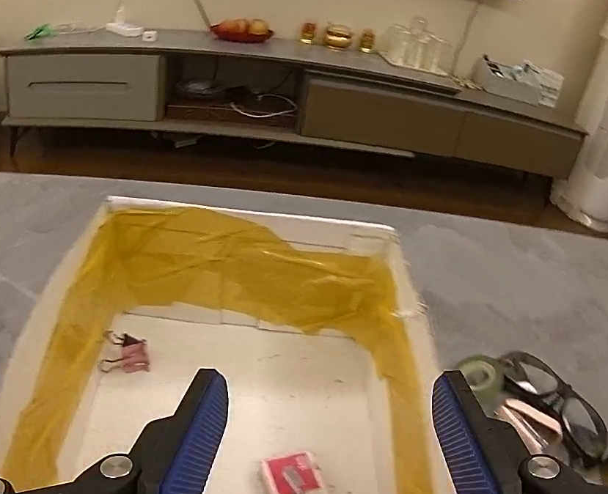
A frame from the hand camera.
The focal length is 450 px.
* **the pink binder clip at (132, 353) to the point at (169, 449) dist (inches):** 10.6
* **deeper object, the pink binder clip at (132, 353) vs the grey table at (587, 293):** grey table
* **sensor-to-point at (480, 237) distance (inches):** 23.5
* **the point at (348, 361) range from camera (inches):** 15.0
* **the point at (295, 168) observed depth (inches):** 65.9
